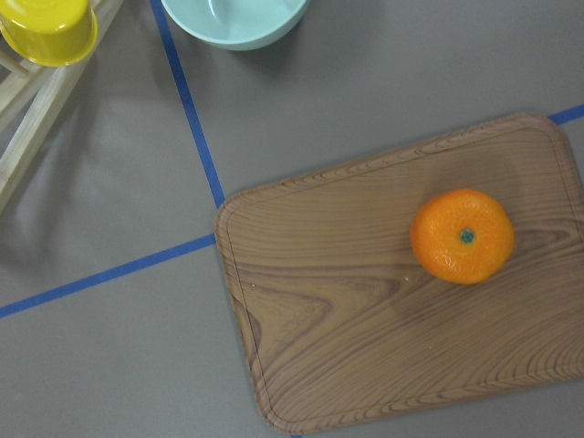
Q: What's the depth of the surface at (26, 267) in this frame? No need to be exact.
A: Approx. 41 cm.
Q: Tell me how far into the scene the surface at (119, 385) sits, measured from the camera. No need to be exact.
A: Approx. 39 cm.
Q: So how far away from us is the surface at (106, 120) in this picture? No need to be exact.
A: Approx. 40 cm.
